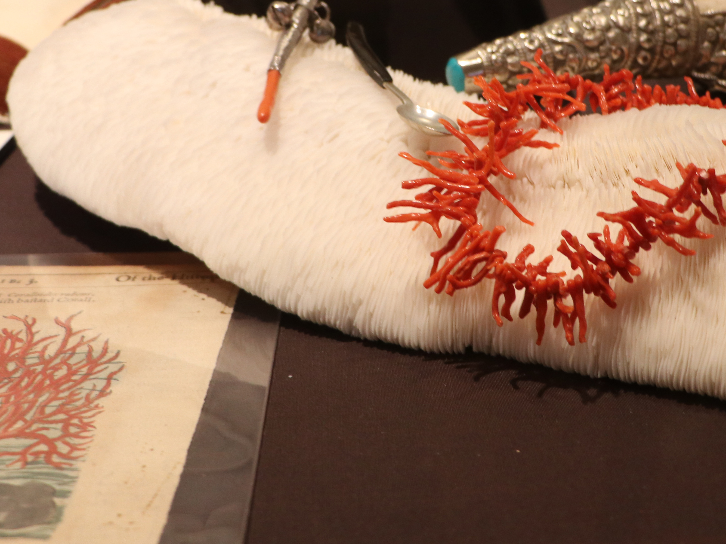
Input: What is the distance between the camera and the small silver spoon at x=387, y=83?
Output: Around 323 millimeters
